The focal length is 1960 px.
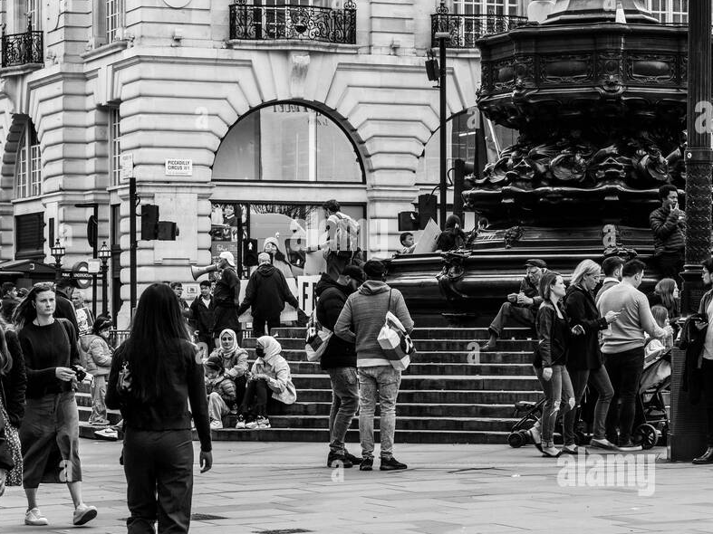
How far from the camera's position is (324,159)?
4879 centimetres

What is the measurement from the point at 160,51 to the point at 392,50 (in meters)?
6.07

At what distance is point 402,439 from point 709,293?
16.9 ft

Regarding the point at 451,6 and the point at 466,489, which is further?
the point at 451,6

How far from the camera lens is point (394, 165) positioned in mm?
48808

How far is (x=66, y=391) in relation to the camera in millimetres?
13836

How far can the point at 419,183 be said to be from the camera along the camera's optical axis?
4928cm

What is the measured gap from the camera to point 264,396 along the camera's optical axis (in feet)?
73.1

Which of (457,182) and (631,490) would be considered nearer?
(631,490)

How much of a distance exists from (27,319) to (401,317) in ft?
16.1

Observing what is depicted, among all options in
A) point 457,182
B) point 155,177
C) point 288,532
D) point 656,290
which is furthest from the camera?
point 155,177

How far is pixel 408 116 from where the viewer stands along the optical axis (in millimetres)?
49194

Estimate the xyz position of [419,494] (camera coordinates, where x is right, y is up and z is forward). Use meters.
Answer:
(0.49, -1.79, 15.40)

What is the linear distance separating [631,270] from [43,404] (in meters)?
7.42

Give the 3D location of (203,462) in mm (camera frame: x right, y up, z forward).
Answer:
(-813, -1042, 10393)

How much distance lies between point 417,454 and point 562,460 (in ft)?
5.85

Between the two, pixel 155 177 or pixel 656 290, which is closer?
pixel 656 290

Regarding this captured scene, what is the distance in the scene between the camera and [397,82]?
4901cm

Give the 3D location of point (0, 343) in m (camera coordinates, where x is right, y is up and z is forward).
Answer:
(-1.99, -0.43, 10.93)

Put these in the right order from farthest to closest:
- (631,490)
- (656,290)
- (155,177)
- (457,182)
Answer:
(155,177)
(457,182)
(656,290)
(631,490)

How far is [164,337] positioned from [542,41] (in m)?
15.1

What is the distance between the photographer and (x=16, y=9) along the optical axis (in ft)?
179

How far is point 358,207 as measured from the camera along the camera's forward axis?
48.8 metres
